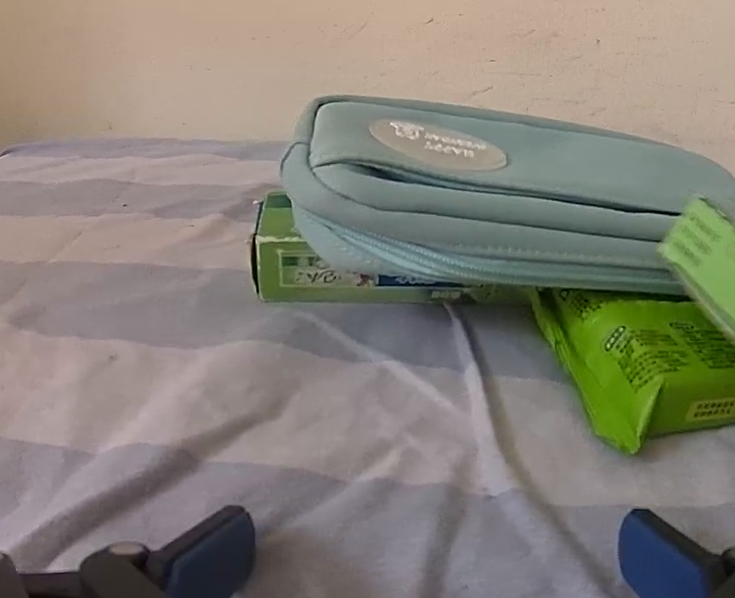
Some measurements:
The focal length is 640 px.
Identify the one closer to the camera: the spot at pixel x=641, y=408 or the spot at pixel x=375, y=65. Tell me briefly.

The spot at pixel x=641, y=408 is nearer the lens.

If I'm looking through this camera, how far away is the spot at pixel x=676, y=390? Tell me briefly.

I'd say 18.0 cm.

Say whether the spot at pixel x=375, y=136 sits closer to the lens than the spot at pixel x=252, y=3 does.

yes

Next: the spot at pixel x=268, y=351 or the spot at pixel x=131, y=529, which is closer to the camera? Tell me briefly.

The spot at pixel x=131, y=529, by the look of it.

